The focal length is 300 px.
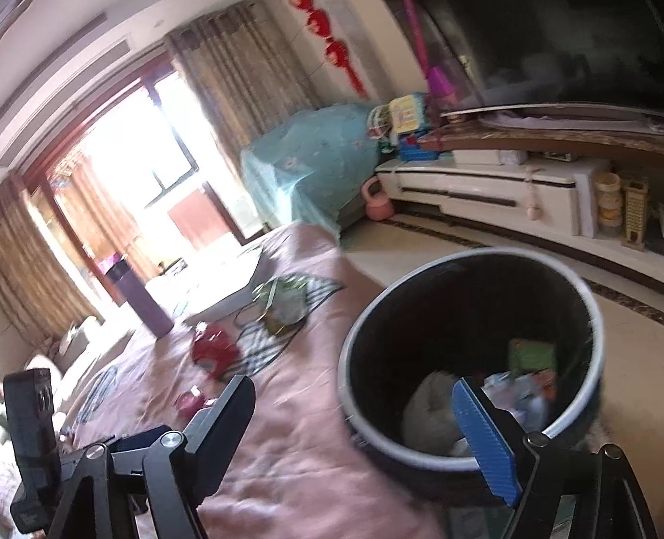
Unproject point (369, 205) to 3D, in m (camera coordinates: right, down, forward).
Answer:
(0.219, -0.387, 1.739)

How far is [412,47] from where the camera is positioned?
1.02 meters

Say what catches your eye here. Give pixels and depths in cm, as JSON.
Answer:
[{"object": "bin", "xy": [471, 344], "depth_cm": 28.2}, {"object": "red bag", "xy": [213, 347], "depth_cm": 35.0}]

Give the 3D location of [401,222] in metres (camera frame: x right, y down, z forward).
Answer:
(0.389, -0.271, 1.642)

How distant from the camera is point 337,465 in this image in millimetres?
173

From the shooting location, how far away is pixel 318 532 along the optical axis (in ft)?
0.44

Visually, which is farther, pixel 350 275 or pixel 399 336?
pixel 350 275

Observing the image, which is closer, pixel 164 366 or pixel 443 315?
pixel 443 315

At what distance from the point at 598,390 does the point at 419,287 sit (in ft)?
0.62

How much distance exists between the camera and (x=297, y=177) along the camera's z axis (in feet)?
5.56

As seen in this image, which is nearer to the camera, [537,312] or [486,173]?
[537,312]

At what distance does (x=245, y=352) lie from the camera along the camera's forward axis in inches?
14.28

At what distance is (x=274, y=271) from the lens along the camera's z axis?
0.53m

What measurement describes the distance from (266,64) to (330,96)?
68.6 centimetres

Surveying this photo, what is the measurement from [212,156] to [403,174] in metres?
1.74

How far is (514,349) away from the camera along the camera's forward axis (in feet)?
0.78

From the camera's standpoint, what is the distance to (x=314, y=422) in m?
0.21

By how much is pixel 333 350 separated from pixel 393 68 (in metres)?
1.78
